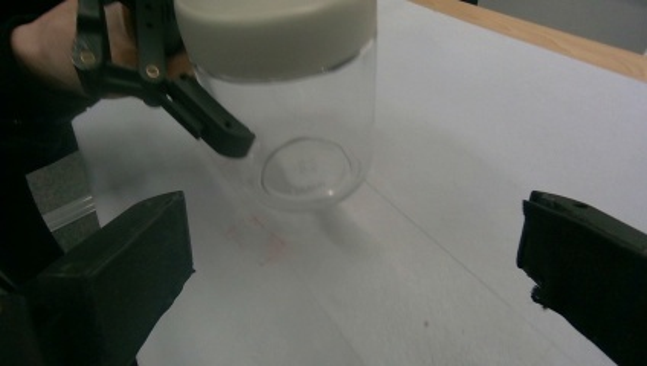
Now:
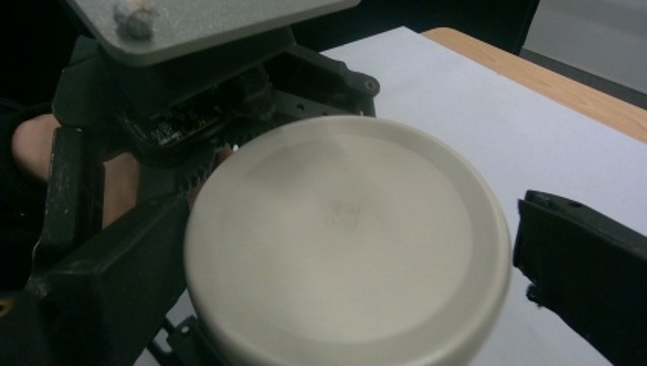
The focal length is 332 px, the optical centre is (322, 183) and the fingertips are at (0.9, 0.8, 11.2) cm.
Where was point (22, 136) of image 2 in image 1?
[19, 36]
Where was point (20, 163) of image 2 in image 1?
[20, 60]
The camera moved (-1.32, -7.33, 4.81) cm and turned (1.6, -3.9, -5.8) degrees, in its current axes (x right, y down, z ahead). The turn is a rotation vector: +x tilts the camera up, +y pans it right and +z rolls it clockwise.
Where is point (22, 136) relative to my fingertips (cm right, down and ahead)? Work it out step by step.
In image 1: (19, 36)
Lens distortion: small
Corrected for the turn = (19, 36) rotated by (-1.6, 3.9, 5.8) degrees = (76, 28)
Shift in y = 28 − 136 = -108 px
Pixels from centre = 28 − 183 = -155 px
Depth = (focal length × move down − pixels from centre × move ahead) / shift = (332 × (-7.33) − (-155) × 4.81) / (-108) = (-2433.56 − (-745.55)) / (-108) = -1688.01 / (-108) = 15.6 cm
Right of the camera = (x − centre x) × depth / focal length = (22 − 322) × 15.6 / 332 = -14.1 cm
Down from the camera = (y − centre y) × depth / focal length = (136 − 183) × 15.6 / 332 = -2.2 cm
Offset = (right, down, depth) − fingertips = (-14.1, -2.2, 15.6) − (0.9, 0.8, 11.2) = (-15.0, -3.0, 4.4) cm
Between the fingers? no
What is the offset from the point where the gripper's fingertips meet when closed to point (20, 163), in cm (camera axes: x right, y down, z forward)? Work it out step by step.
In image 1: (20, 60)
Lens distortion: small
Corrected for the turn = (20, 60) rotated by (-1.6, 3.9, 5.8) degrees = (74, 50)
Shift in y = 50 − 163 = -113 px
Pixels from centre = 50 − 183 = -133 px
Depth = (focal length × move down − pixels from centre × move ahead) / shift = (332 × (-7.33) − (-133) × 4.81) / (-113) = (-2433.56 − (-639.73)) / (-113) = -1793.83 / (-113) = 15.9 cm
Right of the camera = (x − centre x) × depth / focal length = (20 − 322) × 15.9 / 332 = -14.5 cm
Down from the camera = (y − centre y) × depth / focal length = (163 − 183) × 15.9 / 332 = -1.0 cm
Offset = (right, down, depth) − fingertips = (-14.5, -1.0, 15.9) − (0.9, 0.8, 11.2) = (-15.4, -1.8, 4.7) cm
Between the fingers? no
